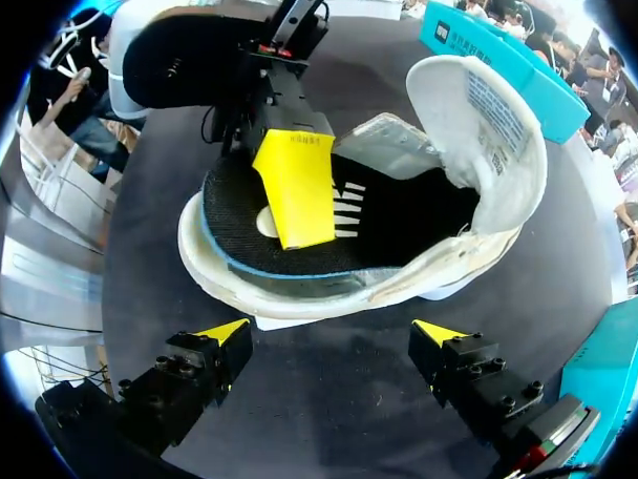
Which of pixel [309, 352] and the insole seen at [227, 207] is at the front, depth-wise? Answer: the insole seen at [227, 207]
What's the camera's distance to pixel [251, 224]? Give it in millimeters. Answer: approx. 75 mm
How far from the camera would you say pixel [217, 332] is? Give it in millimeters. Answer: approx. 86 mm
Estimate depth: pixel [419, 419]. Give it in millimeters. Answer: approx. 139 mm
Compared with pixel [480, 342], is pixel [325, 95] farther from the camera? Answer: yes
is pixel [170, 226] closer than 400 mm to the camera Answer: yes
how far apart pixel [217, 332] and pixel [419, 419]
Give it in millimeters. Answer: approx. 194 mm
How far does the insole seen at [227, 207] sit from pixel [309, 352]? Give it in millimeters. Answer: approx. 145 mm
